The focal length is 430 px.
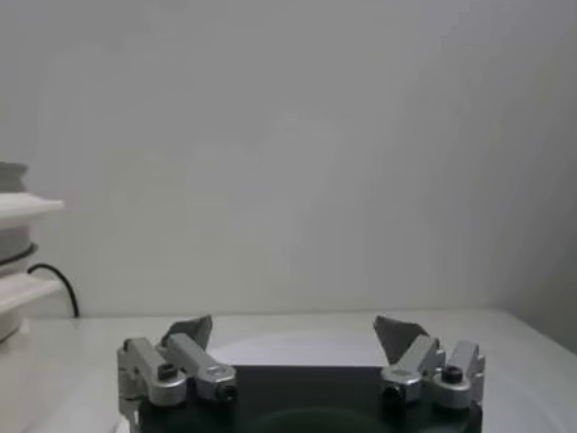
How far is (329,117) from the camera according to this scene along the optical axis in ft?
1.990

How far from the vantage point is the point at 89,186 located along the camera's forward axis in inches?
24.61

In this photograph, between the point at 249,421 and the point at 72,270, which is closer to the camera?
the point at 249,421

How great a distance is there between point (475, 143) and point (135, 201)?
0.492 m

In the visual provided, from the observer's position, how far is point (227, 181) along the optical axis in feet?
2.033

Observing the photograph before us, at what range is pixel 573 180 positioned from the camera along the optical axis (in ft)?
2.011

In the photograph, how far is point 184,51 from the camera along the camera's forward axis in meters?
0.602

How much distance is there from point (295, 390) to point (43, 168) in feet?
2.021

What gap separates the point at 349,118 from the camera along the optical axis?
1.988 ft

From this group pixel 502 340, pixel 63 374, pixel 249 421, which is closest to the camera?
pixel 249 421

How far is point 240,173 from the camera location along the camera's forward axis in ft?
2.028

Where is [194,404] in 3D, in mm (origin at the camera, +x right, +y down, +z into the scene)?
(-31, 61, 137)

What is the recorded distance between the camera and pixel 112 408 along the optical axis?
1.253 feet

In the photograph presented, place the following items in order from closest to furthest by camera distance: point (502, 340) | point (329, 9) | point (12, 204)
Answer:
point (12, 204) → point (502, 340) → point (329, 9)

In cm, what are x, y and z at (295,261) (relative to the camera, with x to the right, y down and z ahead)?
(1.0, 6.6, 63.0)

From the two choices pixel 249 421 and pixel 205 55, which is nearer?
pixel 249 421

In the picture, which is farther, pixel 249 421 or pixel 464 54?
pixel 464 54

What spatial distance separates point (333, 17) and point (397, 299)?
40.8 centimetres

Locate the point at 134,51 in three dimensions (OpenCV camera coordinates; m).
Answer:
(-0.219, -0.233, 0.604)

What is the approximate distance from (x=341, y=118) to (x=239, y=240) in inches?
8.94

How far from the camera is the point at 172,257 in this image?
633mm

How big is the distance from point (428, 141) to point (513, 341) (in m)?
0.280

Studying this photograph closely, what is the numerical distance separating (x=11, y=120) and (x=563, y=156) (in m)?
0.795
